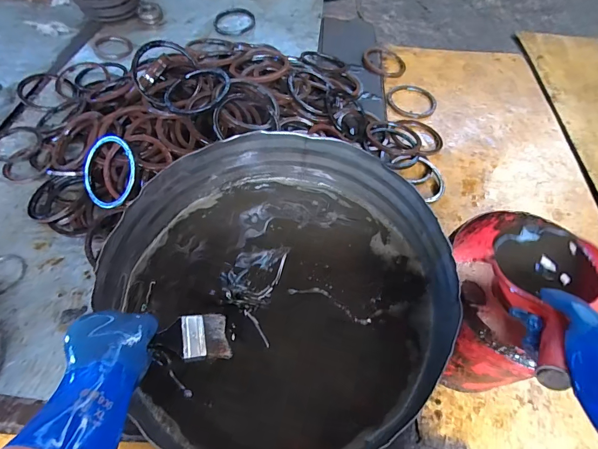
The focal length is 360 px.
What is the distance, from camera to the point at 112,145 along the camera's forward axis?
3.420ft

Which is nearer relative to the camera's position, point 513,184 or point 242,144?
point 242,144

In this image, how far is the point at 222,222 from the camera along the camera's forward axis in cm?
76.4

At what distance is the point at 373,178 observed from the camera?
726mm

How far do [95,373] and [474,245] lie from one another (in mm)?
768

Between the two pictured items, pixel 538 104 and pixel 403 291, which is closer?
pixel 403 291

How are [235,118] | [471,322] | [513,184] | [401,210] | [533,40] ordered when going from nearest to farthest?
[471,322]
[401,210]
[235,118]
[513,184]
[533,40]

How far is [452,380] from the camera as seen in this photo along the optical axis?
2.604 ft

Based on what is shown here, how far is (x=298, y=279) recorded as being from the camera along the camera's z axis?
68.1 cm

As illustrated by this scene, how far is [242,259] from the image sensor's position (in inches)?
27.20

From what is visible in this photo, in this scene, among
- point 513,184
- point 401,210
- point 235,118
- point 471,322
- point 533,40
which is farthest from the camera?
point 533,40

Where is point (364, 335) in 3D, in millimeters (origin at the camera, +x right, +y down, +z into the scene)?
(114, 194, 631)

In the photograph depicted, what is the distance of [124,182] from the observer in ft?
3.235

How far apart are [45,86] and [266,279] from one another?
1421 mm

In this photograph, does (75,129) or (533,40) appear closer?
(75,129)

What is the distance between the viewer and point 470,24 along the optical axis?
1.876 metres

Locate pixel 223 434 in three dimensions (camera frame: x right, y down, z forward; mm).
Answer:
(-115, 321, 551)

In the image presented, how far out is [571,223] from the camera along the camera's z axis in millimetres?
1082

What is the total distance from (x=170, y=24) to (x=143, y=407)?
183.2 centimetres

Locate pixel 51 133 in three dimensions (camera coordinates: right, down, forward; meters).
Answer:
(-0.884, -0.327, 1.290)

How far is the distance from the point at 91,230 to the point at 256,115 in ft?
1.874

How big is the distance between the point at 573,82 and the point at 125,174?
1.771m

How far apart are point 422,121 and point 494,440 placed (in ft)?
3.474
